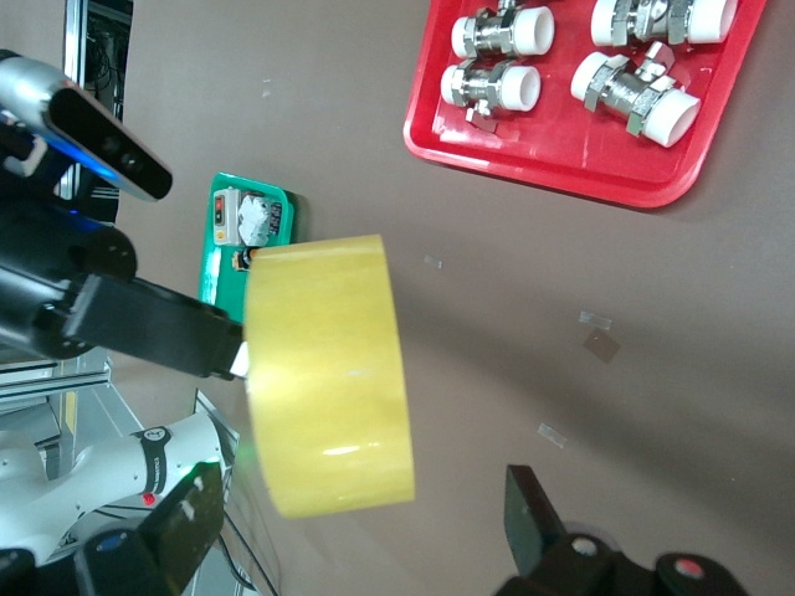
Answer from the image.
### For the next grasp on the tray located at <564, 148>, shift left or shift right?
right

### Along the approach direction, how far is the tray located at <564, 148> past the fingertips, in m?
0.334 m

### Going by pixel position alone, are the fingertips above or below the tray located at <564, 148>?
below

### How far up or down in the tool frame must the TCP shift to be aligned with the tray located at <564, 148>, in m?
0.173 m up

